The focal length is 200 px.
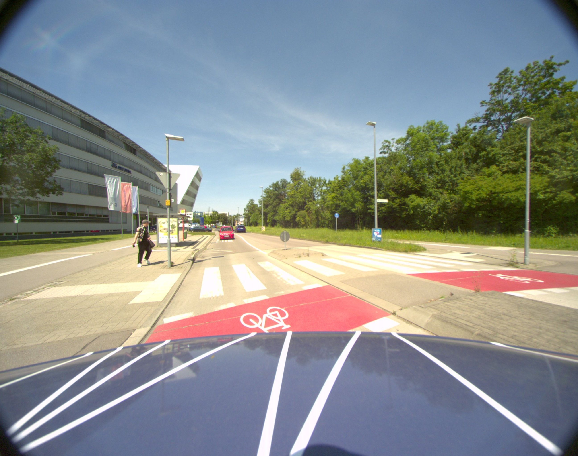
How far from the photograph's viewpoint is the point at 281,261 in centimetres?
892

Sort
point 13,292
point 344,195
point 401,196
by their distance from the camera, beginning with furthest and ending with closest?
point 344,195
point 401,196
point 13,292

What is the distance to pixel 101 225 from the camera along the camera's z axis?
110ft

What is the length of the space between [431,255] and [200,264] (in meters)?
11.7

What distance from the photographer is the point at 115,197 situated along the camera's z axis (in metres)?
23.4

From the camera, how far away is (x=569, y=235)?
42.3ft

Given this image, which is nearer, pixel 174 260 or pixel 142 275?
pixel 142 275

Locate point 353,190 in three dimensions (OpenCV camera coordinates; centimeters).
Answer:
(893, -563, 2877)

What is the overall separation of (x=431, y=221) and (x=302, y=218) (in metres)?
30.8

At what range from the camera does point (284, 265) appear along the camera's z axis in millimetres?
8128

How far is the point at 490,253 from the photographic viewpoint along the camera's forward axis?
10471 mm

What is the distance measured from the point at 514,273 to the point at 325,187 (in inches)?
1733

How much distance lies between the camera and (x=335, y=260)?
9429 millimetres

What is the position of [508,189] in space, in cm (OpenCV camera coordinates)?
(1459, -273, 1359)

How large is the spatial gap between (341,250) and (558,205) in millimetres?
15006

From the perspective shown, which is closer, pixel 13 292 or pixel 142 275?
pixel 13 292

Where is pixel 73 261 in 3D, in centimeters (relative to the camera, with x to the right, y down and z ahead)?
(-987, 142, 924)

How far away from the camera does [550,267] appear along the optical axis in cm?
737

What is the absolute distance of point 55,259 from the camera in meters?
9.58

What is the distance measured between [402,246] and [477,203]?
8862mm

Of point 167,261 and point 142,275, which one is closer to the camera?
point 142,275

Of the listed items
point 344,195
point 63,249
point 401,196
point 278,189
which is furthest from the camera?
point 278,189

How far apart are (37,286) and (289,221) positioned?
53639mm
